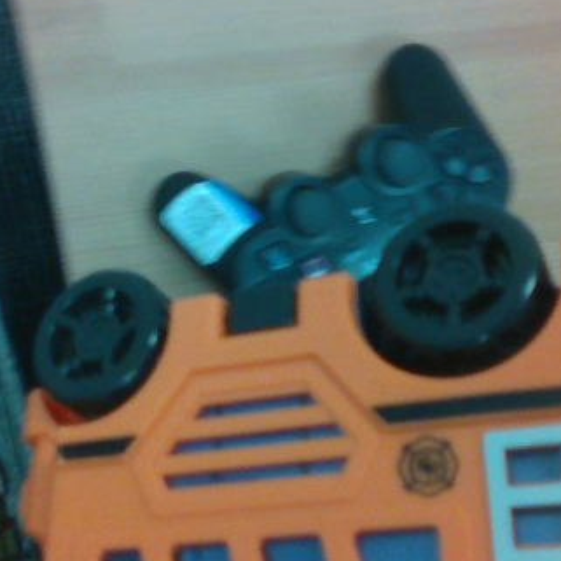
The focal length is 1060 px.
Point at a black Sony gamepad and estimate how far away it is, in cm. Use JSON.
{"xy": [425, 161], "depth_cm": 43.1}
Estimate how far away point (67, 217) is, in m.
0.470
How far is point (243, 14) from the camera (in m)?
0.477
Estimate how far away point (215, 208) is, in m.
0.442
